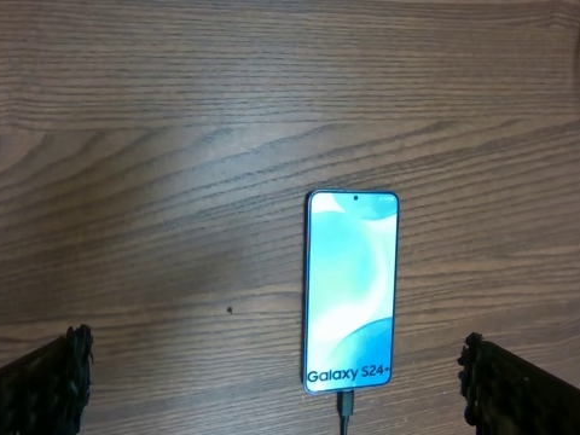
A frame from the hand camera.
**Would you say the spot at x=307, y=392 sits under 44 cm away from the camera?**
Yes.

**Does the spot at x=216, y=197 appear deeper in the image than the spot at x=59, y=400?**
Yes.

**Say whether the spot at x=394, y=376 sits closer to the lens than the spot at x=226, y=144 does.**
No.

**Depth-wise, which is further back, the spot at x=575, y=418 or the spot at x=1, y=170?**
The spot at x=1, y=170.

